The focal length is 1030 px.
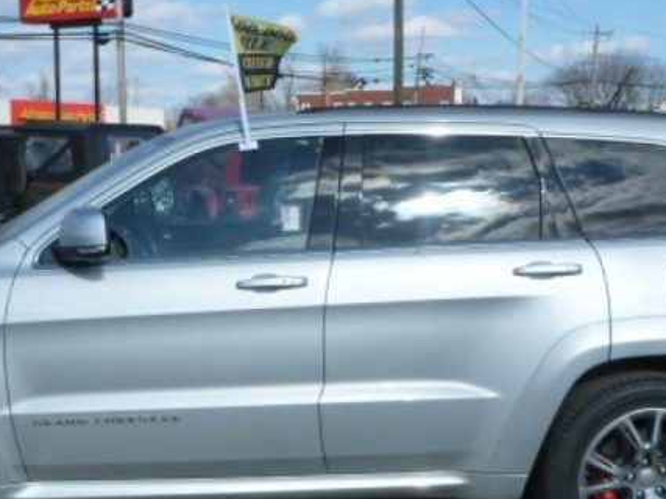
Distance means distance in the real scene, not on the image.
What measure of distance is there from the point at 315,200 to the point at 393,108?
1.97 feet

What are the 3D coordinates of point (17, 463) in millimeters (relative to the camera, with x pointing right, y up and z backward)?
(-1206, -820, -3828)

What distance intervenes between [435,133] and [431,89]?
5892cm

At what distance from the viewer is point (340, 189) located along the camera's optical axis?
4.07m

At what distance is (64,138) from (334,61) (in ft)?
144

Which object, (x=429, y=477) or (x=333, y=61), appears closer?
(x=429, y=477)

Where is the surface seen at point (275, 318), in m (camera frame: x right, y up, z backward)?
(-0.22, -0.26, -3.84)

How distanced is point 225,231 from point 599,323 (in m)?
1.47

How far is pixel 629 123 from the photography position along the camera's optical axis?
437cm

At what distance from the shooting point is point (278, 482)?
395 centimetres

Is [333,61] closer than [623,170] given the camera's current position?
No

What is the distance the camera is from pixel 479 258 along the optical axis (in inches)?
157

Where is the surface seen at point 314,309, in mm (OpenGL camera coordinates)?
(-71, -225, -3850)

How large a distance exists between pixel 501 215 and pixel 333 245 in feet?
2.24

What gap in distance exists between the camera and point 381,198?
408 centimetres

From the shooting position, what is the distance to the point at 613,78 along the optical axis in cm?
5430

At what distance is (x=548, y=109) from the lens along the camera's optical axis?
440cm

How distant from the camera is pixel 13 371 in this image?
12.4 ft

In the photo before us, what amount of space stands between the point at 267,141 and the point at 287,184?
203 mm

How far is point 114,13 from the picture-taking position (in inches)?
1231

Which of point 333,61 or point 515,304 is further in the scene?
point 333,61
